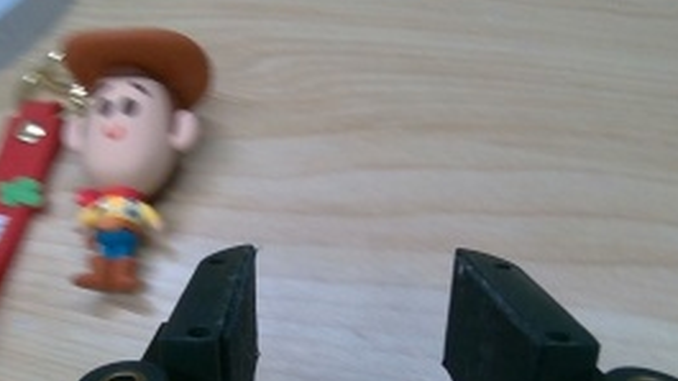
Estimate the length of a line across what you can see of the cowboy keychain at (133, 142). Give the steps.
True size ≈ 6.7 cm
Edge pixels: (129, 291), (137, 30)
Apparent size = √((137 − 129)² + (291 − 30)²) = 261 px
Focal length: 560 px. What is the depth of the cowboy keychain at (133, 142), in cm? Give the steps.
Depth = focal length × true size / apparent size = 560 × 6.7 / 261 = 14.4 cm
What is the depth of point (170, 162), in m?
0.148
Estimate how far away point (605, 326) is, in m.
0.131
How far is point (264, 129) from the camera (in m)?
0.169
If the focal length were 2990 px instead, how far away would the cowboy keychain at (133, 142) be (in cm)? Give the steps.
Depth = focal length × true size / apparent size = 2990 × 6.7 / 261 = 76.8 cm
